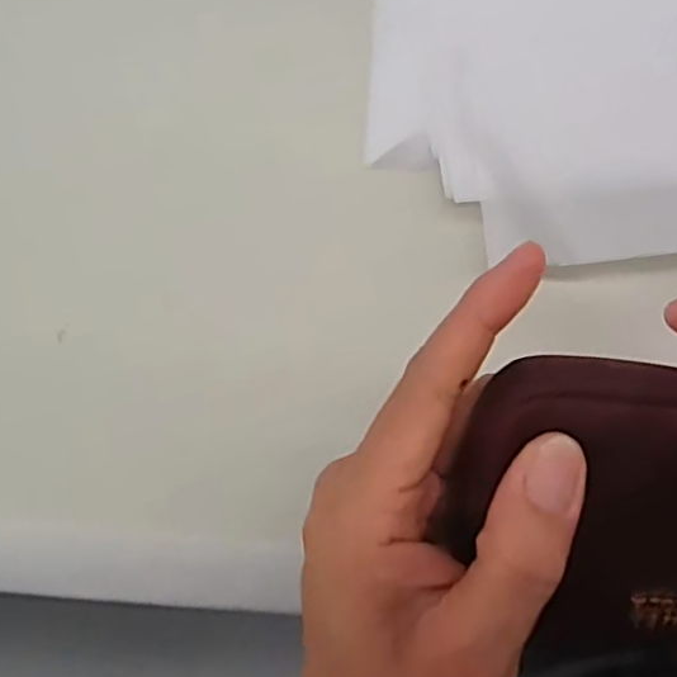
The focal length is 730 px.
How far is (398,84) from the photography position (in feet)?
1.019

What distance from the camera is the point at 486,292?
19.5 centimetres

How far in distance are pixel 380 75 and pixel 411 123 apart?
0.027 m

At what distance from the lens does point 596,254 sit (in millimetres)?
298

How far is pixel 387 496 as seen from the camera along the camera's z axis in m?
0.195

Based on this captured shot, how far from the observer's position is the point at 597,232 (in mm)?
298

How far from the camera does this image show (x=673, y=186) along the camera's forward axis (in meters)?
0.292

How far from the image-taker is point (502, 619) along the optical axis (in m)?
0.186

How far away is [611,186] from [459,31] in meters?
0.096

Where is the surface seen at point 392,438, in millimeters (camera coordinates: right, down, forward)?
(15, 24, 198)

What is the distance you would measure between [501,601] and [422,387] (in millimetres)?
52

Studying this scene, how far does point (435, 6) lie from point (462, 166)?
0.072 meters

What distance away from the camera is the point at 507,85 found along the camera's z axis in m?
0.296

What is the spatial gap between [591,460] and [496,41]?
0.190m

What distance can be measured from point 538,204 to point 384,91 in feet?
0.283

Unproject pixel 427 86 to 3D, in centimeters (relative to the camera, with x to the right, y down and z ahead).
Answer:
(3.9, -11.0, 30.5)

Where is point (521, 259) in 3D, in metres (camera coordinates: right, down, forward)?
(0.051, -0.022, 0.196)

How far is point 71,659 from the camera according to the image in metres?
1.241
